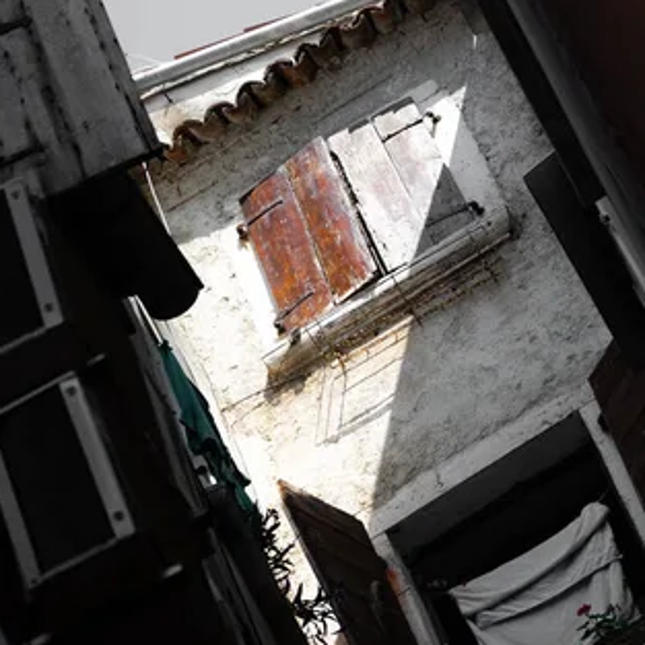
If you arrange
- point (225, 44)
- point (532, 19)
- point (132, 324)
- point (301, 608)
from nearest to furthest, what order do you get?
1. point (532, 19)
2. point (132, 324)
3. point (301, 608)
4. point (225, 44)

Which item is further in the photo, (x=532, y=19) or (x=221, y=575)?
(x=221, y=575)

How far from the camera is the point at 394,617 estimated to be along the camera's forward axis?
11.5 meters

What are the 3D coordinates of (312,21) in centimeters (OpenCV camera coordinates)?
(-10, -285, 1479)

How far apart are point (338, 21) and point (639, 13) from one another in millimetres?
12016

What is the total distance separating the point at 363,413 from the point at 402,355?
0.56m

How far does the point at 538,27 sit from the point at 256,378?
9458 mm

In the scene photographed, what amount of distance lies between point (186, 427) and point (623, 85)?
7296mm

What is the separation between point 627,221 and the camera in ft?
17.8

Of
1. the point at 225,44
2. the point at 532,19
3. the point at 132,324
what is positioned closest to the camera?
the point at 532,19

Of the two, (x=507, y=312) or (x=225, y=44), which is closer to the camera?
(x=507, y=312)

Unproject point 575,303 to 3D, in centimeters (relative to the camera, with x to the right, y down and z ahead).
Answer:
(196, -14, 1207)

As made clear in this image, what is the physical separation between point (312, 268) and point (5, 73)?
636cm

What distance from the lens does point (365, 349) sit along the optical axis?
498 inches

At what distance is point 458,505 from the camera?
12.3 m

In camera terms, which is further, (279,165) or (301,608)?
(279,165)

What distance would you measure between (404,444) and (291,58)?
3725 millimetres

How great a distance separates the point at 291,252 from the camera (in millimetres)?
13124

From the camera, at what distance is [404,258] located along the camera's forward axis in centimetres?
1270

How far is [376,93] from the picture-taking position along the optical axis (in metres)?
13.6

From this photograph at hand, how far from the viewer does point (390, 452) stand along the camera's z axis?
12.2m

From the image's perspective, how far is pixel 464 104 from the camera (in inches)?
524

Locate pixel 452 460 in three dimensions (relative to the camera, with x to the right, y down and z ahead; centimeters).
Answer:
(100, 106, 1199)
